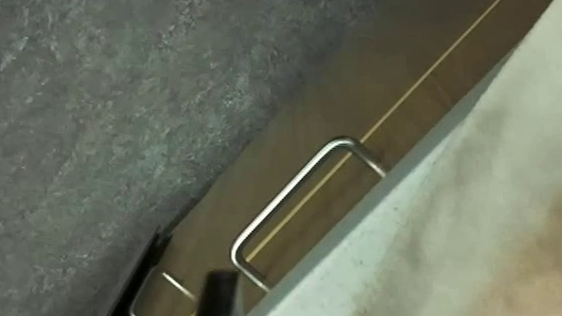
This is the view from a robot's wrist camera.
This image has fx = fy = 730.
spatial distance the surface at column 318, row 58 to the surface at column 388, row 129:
73.3 cm.
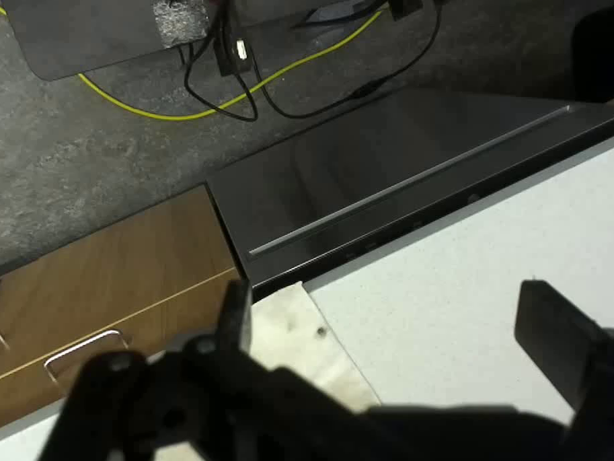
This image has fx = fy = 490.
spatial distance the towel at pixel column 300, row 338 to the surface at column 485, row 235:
26.3 cm.
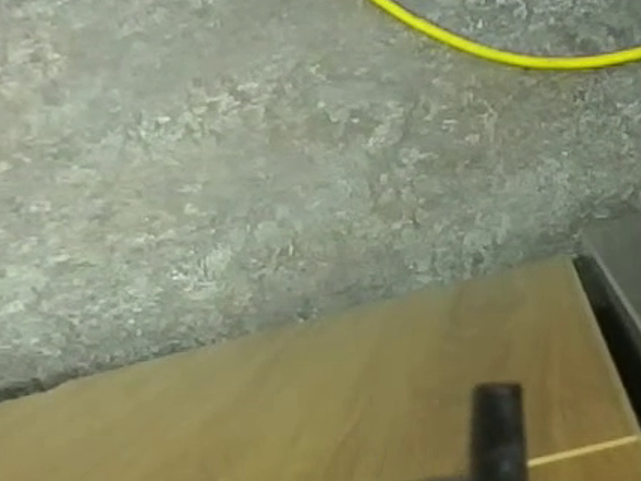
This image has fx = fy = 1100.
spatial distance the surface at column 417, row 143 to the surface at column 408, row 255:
10.8 cm.
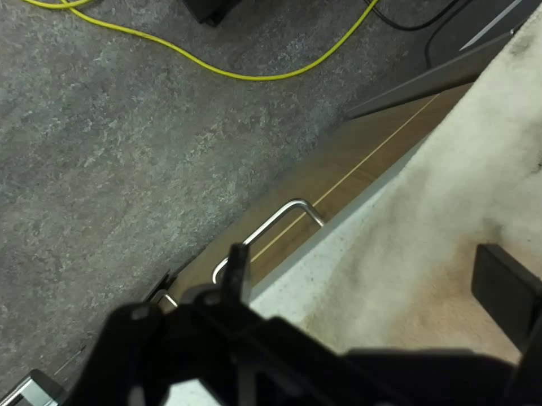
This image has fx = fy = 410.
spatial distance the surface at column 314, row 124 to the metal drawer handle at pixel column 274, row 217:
80.7 cm.
